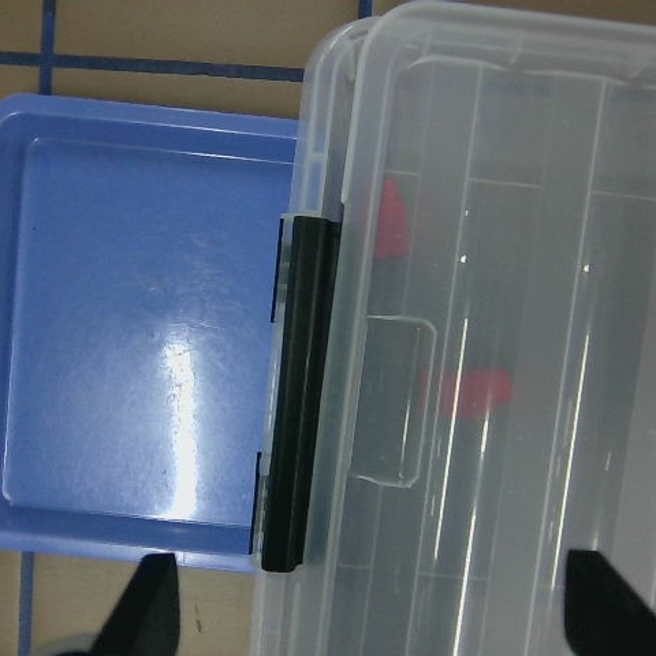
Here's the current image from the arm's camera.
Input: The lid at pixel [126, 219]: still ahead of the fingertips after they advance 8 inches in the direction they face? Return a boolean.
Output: true
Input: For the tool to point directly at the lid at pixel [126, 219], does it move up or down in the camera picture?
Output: up
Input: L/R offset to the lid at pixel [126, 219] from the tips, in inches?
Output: 6.5 inches left
